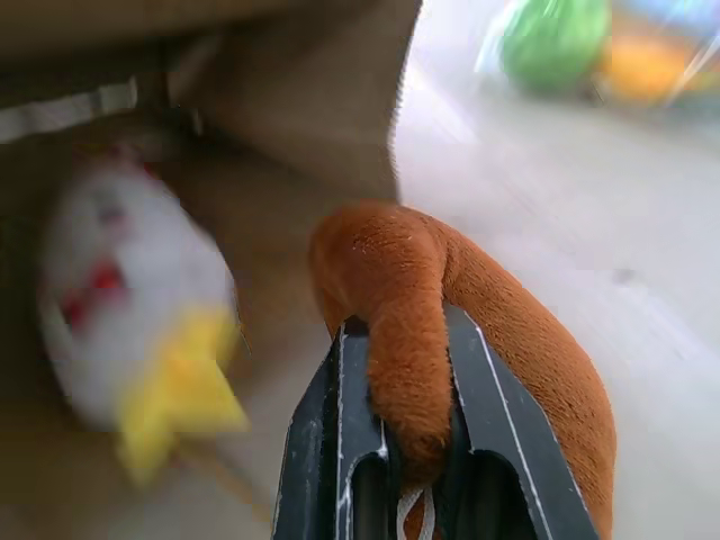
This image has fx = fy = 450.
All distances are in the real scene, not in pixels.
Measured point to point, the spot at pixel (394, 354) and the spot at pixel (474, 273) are 52 mm apart.
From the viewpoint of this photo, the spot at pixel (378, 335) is 71 mm away.
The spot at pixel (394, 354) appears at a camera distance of 66 mm.
